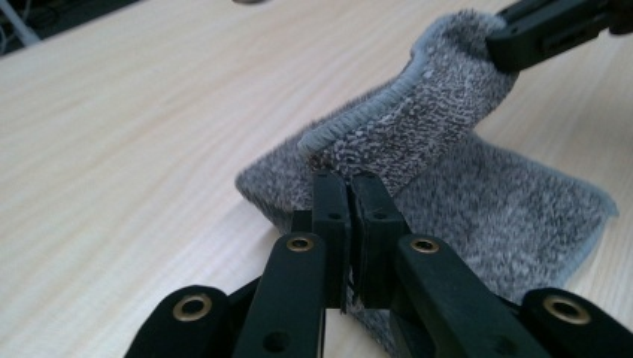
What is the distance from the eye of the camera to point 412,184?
195mm

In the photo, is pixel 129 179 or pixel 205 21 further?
pixel 205 21

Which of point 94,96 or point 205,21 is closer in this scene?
point 94,96

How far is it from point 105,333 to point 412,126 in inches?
6.58

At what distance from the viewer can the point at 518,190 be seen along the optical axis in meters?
0.191

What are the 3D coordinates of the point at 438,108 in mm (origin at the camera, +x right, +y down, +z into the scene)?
(50, -30, 134)

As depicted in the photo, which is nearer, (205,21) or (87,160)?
(87,160)

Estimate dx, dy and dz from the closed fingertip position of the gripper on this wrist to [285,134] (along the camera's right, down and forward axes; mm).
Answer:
(-31, -38, 111)

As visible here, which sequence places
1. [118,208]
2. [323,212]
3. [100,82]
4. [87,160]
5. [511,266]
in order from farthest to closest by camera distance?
1. [100,82]
2. [87,160]
3. [118,208]
4. [511,266]
5. [323,212]

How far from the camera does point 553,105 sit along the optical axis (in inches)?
9.44

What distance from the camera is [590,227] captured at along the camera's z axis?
175mm

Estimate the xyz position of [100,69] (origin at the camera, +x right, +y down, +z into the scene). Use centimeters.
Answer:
(-18.6, -9.5, 27.7)

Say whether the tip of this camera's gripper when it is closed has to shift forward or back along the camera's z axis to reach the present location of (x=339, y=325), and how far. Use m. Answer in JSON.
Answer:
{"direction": "forward", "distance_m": 0.037}

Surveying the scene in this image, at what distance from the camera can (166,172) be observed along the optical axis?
208mm

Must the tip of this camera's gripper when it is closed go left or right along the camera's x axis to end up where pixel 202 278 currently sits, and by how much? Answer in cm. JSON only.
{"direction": "left", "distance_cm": 6.8}

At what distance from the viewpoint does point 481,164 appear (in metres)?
0.203

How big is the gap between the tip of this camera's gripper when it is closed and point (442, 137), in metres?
0.056

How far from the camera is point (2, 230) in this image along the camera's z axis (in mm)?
184

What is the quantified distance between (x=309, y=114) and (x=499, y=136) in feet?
0.436

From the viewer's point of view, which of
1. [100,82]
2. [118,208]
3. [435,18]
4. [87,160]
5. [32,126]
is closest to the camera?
[118,208]

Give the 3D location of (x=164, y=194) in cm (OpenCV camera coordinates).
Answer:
(-9.3, 0.9, 19.7)

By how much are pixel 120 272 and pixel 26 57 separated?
0.839 ft

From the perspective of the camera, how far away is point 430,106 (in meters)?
0.132

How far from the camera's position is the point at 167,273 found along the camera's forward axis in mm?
167

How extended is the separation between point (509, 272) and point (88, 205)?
239mm

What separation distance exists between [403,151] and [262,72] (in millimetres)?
185

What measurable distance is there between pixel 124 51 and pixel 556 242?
359 millimetres
